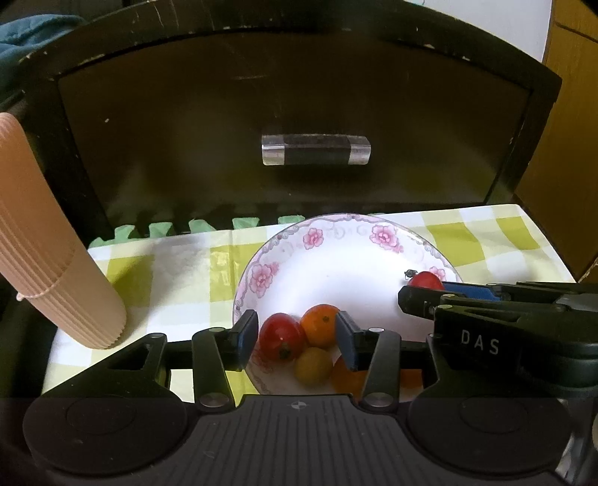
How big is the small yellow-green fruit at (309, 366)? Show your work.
Actual span: about 2.4 cm
Opposite edges: (295, 362), (331, 373)
Span in pixels = sqrt((331 - 295)^2 + (373 - 362)^2) = 38 px
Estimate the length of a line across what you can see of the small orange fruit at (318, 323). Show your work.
Actual span: about 3.1 cm
Opposite edges: (316, 347), (321, 304)
Span in pixels = sqrt((321 - 316)^2 + (347 - 304)^2) = 43 px
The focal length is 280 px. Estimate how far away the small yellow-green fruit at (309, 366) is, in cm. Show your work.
Depth = focal length * actual span / span in pixels = 280 * 2.4 / 38 = 17.7 cm
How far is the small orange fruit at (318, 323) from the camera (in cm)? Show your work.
Depth = focal length * actual span / span in pixels = 280 * 3.1 / 43 = 20.2 cm
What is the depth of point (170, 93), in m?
0.177
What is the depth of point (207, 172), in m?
0.239
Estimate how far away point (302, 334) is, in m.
0.180
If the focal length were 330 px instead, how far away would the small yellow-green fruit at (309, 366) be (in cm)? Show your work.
Depth = focal length * actual span / span in pixels = 330 * 2.4 / 38 = 20.8 cm
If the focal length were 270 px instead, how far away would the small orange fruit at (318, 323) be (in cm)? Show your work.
Depth = focal length * actual span / span in pixels = 270 * 3.1 / 43 = 19.5 cm
